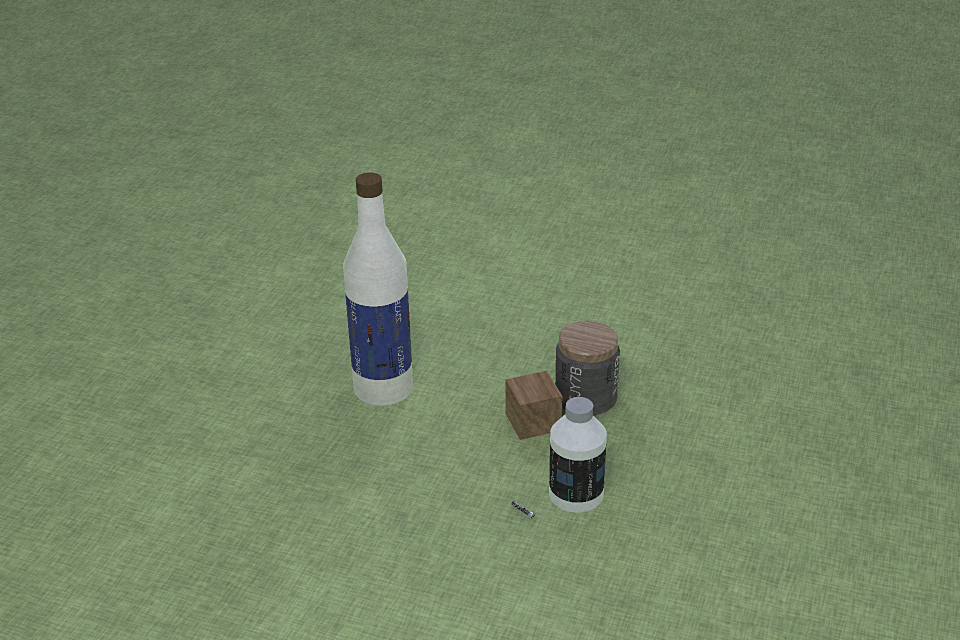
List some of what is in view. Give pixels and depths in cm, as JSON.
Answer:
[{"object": "jar", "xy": [588, 364], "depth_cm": 157.7}]

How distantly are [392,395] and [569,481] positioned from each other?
0.290 meters

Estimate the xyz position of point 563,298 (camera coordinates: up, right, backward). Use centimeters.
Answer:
(3.0, 11.7, -183.9)

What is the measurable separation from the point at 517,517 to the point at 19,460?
602mm

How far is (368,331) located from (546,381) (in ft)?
0.734

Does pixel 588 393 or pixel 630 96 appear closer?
pixel 588 393

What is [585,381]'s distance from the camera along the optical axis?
1587 millimetres

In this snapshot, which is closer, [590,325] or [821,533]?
[821,533]

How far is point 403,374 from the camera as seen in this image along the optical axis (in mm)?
1636

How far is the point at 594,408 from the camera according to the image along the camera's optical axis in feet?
5.285

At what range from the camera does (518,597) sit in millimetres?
1378

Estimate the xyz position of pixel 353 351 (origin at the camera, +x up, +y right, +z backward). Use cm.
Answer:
(-3.9, -15.6, -162.1)

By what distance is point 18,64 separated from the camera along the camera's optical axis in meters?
2.531

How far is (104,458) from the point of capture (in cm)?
157.2

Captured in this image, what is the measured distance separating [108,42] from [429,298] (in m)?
1.144

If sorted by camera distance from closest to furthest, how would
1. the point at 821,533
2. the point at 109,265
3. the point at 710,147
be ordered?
the point at 821,533, the point at 109,265, the point at 710,147

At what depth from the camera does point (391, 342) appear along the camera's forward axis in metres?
1.597

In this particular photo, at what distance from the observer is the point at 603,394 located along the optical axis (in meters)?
1.603
